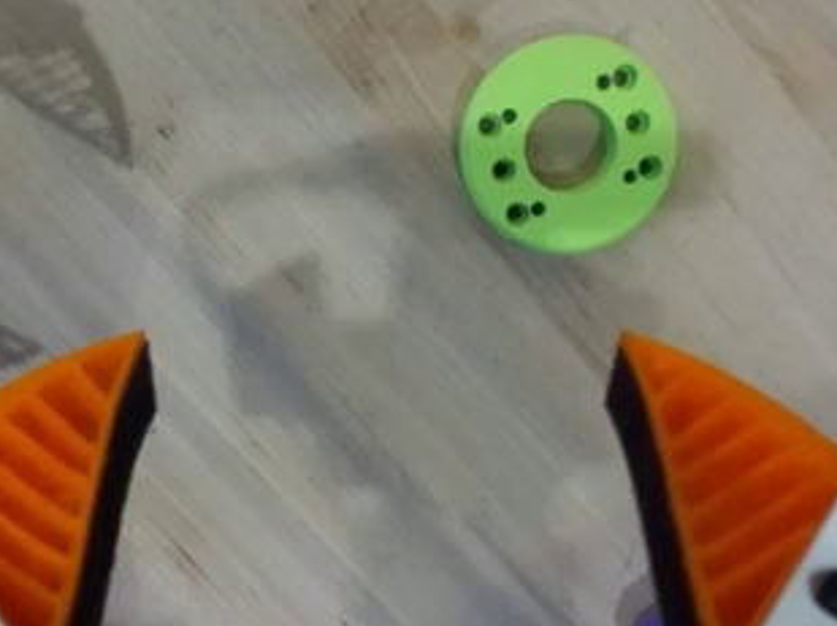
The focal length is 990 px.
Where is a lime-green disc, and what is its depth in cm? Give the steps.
Position in the image: (567, 142)
Edge pixels: (490, 222), (643, 68)
Size in pixels = √((643 − 490)² + (222 − 68)²) = 217 px
Actual size ≈ 8.9 cm
Distance = focal length × actual size ÷ size in pixels = 990 × 8.9 ÷ 217 = 40.6 cm
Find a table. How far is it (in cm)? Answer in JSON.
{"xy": [375, 521], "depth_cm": 46.7}
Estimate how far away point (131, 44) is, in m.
0.426
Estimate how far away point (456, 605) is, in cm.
47.5
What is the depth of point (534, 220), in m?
0.421
